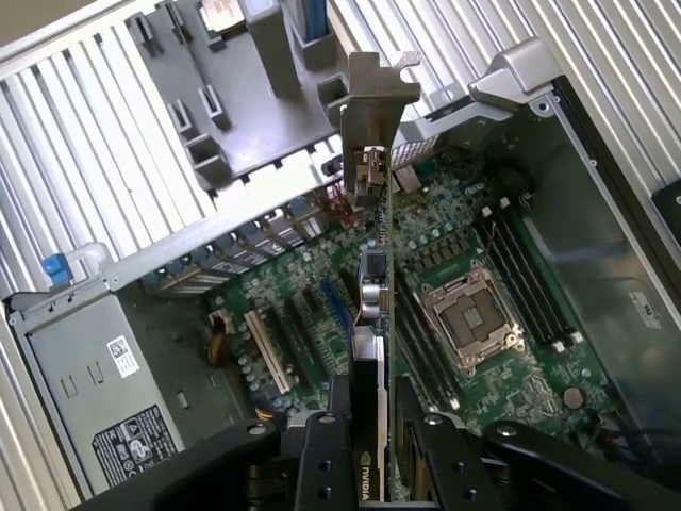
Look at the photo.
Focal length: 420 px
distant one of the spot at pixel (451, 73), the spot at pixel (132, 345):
spot at pixel (451, 73)
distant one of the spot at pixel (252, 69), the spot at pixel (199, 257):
spot at pixel (252, 69)
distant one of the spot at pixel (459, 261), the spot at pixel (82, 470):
spot at pixel (459, 261)
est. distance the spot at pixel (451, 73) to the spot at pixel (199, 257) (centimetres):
34.0
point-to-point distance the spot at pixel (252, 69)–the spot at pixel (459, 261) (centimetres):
30.6
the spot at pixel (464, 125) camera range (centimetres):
30.8
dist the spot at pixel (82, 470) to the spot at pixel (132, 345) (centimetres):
8.7
